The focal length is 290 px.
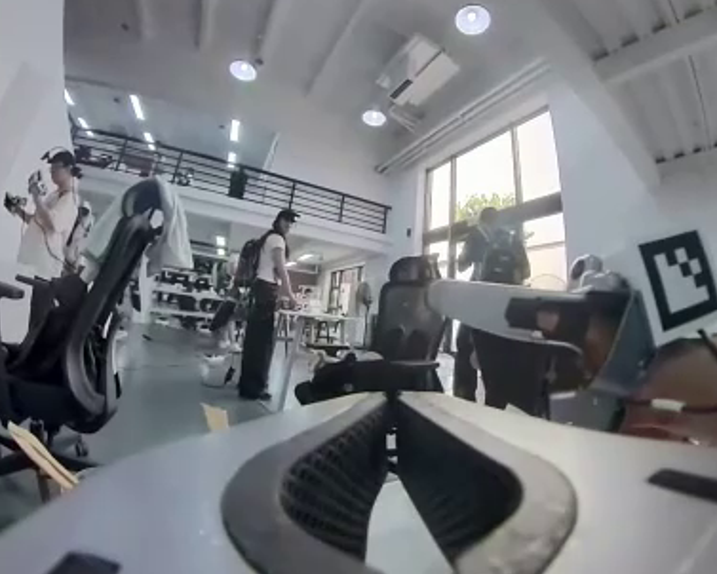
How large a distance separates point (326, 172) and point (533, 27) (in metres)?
5.61

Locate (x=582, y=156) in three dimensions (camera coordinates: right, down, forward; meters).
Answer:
(2.898, -1.627, 2.820)

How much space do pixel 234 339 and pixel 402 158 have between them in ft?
16.17

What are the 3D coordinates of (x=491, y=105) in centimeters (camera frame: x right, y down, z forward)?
(227.2, -310.6, 401.0)

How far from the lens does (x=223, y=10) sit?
3.72 m

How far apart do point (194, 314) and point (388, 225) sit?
4.57 metres

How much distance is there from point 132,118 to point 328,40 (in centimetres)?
472.9

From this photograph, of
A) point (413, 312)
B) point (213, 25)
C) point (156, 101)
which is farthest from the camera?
point (156, 101)

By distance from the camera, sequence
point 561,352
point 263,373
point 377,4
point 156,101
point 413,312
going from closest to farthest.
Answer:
point 561,352 → point 413,312 → point 263,373 → point 377,4 → point 156,101

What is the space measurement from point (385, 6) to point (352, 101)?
2.33m

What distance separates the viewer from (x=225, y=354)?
361.6 cm

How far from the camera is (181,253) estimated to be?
0.95m

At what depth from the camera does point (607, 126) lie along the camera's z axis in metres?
1.53

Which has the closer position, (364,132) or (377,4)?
(377,4)

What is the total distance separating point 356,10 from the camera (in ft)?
11.58

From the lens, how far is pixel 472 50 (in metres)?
3.79

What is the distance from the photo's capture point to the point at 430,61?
375.8cm

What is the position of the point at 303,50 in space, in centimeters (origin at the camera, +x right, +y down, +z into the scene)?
(-120.2, -463.0, 453.5)

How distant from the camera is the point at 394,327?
1.52m

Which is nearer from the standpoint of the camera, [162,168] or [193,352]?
[193,352]

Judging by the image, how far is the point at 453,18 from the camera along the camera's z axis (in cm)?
334.8

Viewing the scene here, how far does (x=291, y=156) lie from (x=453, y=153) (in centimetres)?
352.9
